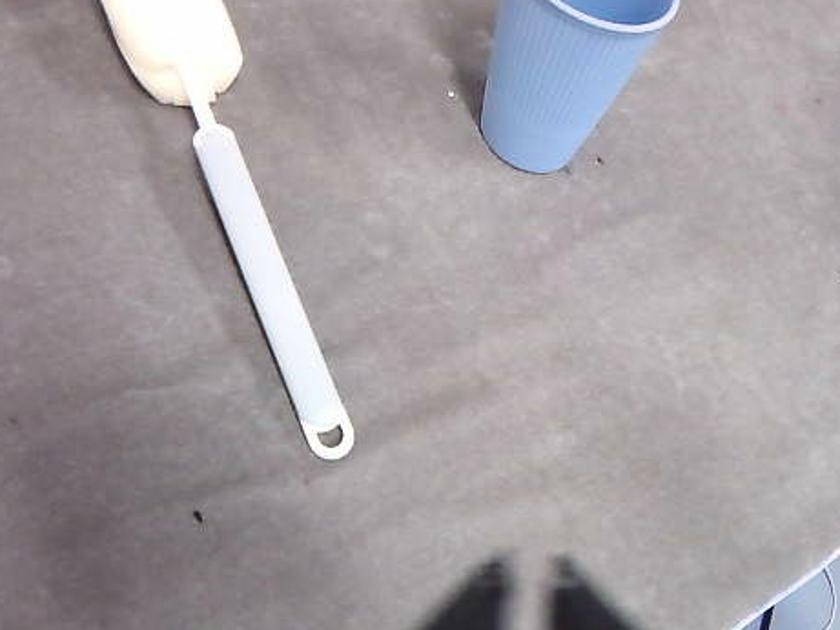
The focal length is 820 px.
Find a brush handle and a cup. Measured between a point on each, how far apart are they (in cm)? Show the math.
Brush handle: pixel (301, 361), depth ~ 35.3 cm
Cup: pixel (573, 37), depth ~ 37.5 cm
Difference in the image plane ~ 18.8 cm
Depth difference = 37.5 - 35.3 = 2.2 cm
Total distance = sqrt(difference in the image plane**2 + depth difference**2) = sqrt(18.8**2 + 2.2**2) = 18.9 cm
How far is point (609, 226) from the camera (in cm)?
46.7
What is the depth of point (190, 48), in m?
0.388
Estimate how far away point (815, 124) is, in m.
0.567
